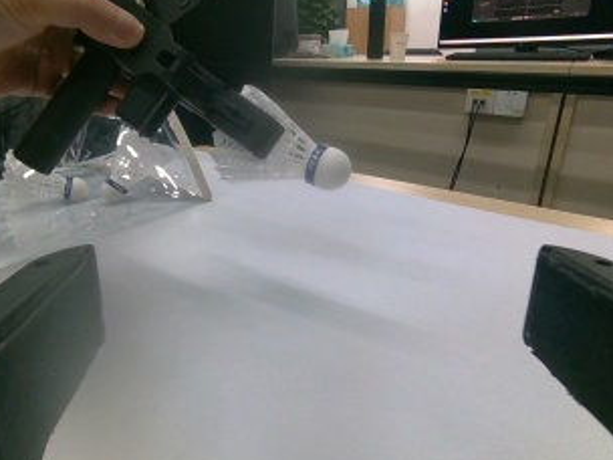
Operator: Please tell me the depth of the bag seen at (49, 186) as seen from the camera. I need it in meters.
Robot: 0.382 meters
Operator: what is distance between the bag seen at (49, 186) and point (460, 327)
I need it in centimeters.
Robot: 35.9 centimeters
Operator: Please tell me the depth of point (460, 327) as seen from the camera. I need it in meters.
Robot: 0.267 meters
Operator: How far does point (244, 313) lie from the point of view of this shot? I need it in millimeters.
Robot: 277 millimeters
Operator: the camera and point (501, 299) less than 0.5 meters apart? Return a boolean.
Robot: True
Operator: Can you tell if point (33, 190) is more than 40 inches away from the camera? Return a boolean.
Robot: False
